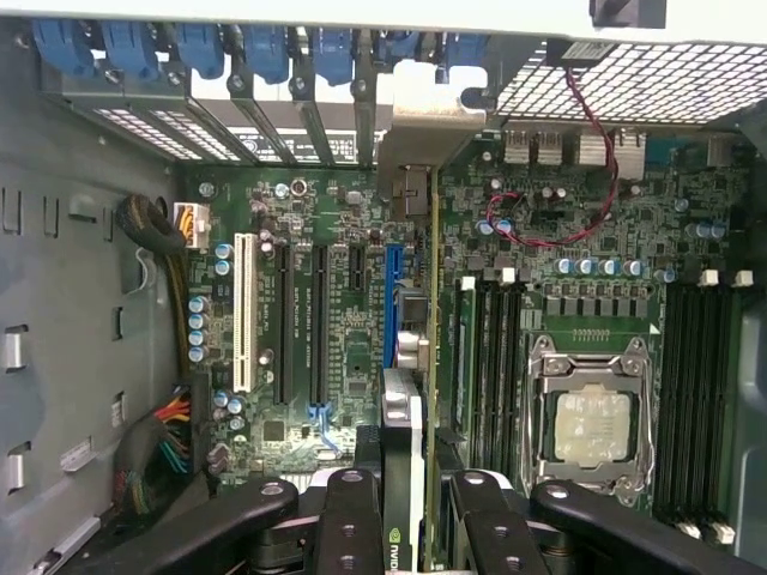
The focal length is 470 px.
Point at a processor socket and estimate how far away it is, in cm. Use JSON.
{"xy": [593, 425], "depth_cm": 26.9}
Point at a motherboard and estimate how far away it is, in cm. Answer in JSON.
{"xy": [348, 324], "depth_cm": 26.9}
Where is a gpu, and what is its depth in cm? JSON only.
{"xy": [403, 418], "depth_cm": 12.8}
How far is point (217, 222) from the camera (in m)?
0.263
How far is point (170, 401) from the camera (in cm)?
23.5
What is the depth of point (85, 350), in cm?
18.4
